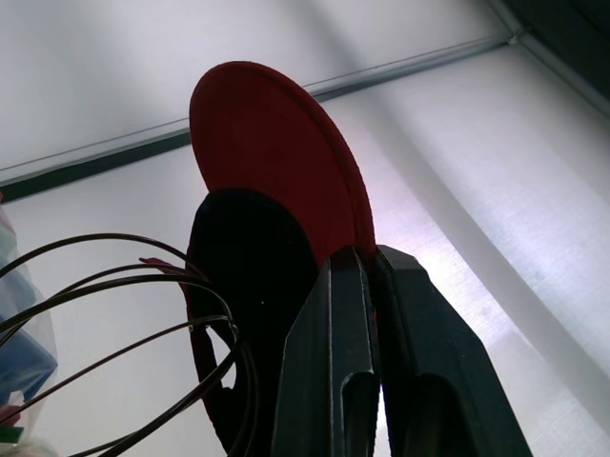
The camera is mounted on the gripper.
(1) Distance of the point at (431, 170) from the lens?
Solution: 0.73 m
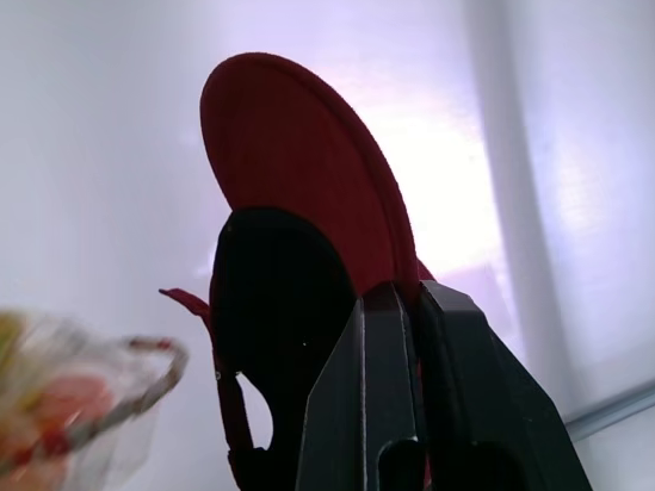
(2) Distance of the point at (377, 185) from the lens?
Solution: 0.10 m
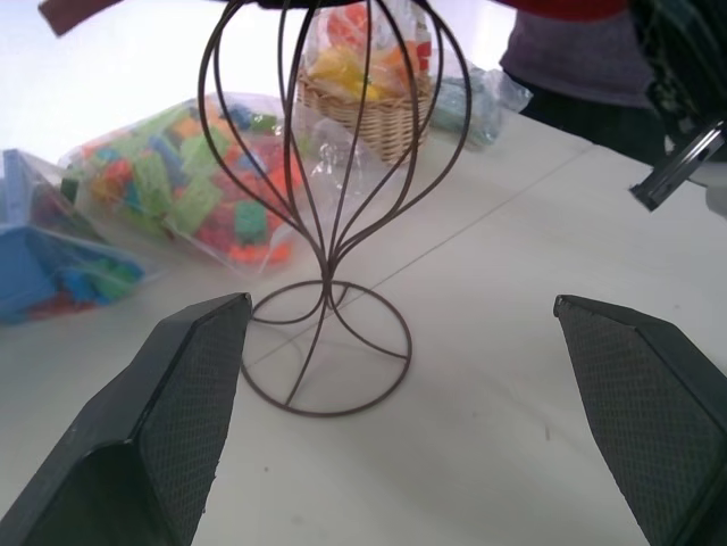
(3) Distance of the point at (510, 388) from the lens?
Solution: 0.37 m
